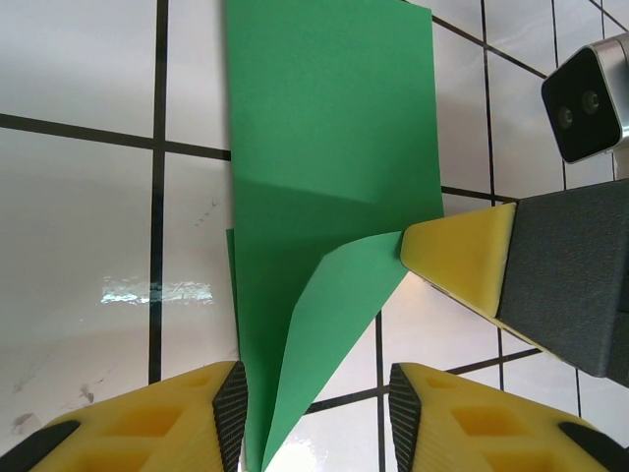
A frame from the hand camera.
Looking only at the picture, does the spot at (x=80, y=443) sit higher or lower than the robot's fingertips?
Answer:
Lower
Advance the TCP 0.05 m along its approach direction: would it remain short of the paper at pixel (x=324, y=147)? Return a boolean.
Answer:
True
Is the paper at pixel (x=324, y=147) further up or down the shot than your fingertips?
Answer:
Up
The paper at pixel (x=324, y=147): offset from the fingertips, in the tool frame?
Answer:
Right: 0.003 m; up: 0.032 m; forward: 0.103 m
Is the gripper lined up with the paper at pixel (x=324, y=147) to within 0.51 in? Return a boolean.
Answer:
False
